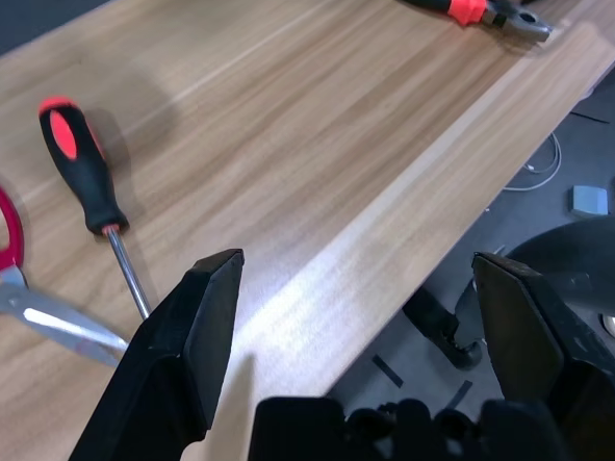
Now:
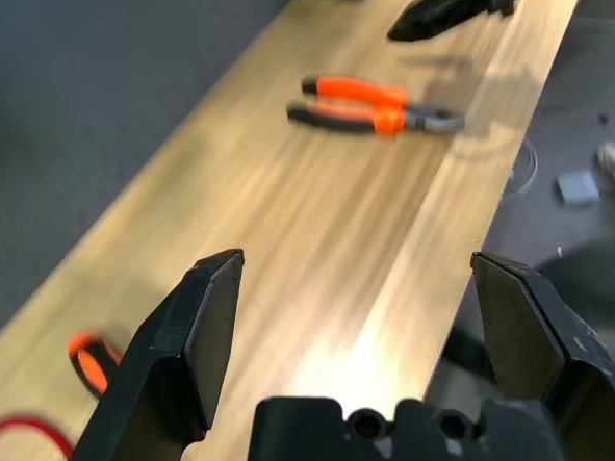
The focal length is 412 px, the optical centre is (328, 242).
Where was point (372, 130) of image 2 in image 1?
[444, 13]
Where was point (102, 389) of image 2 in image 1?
[68, 161]
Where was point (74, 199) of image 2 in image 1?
out of view
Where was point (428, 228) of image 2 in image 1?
[473, 128]
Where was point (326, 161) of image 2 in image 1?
[384, 27]
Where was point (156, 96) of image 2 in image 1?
out of view
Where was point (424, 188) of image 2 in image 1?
[480, 89]
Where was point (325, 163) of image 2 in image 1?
[383, 29]
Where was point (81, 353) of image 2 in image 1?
[55, 115]
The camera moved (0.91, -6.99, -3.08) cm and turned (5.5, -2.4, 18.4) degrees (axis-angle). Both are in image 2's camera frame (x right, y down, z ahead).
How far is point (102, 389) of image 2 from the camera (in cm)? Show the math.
Same point in image 1: (68, 161)
Lens distortion: small
Corrected for the turn = (68, 161) rotated by (-5.5, 2.4, -18.4) degrees = (87, 283)
Disparity in y = 283 - 389 = -106 px
Pixels from centre = 283 - 242 = 41 px
Depth = (focal length · move down - pixels from centre · move ahead) / disparity = (412 · (-6.99) - 41 · (-3.08)) / (-106) = (-2879.88 - (-126.28)) / (-106) = -2753.6 / (-106) = 26.0 cm
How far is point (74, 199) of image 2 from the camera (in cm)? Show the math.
Same point in image 1: out of view, so can't triangulate
Estimated depth ≈ 31.0 cm
